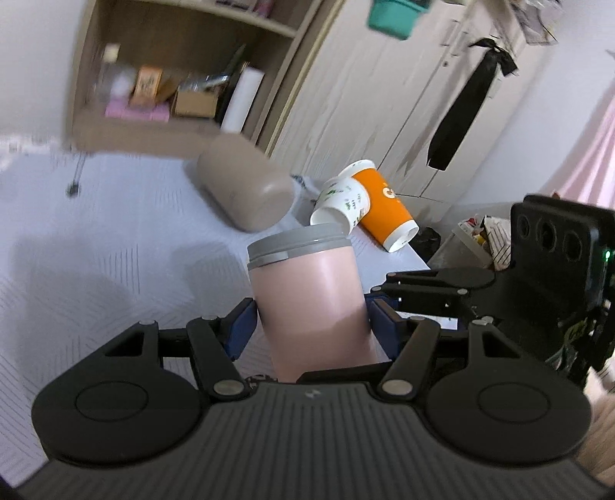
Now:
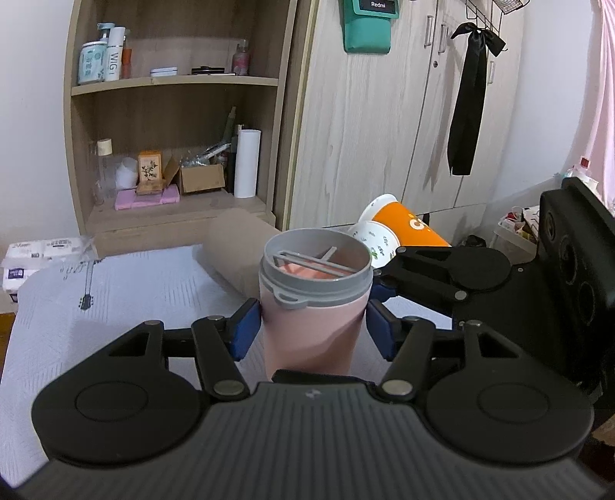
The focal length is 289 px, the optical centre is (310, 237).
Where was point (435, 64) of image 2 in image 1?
[445, 64]
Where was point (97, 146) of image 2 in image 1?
[104, 49]
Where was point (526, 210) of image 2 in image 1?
[487, 218]
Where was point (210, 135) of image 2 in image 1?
[213, 65]
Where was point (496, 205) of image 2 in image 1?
[460, 208]
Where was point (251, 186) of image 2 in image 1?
[240, 122]
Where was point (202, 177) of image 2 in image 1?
[195, 103]
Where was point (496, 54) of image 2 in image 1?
[505, 74]
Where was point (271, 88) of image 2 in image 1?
[286, 38]
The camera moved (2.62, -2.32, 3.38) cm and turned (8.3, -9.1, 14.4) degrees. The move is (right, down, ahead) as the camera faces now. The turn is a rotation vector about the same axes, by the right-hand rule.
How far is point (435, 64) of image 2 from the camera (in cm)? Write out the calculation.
In image 1: (445, 64)
Lens distortion: too large to triangulate
Depth by eye ≈ 67.1 cm
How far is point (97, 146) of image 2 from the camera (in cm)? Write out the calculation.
In image 1: (104, 49)
Lens distortion: too large to triangulate
Depth by eye ≈ 55.3 cm
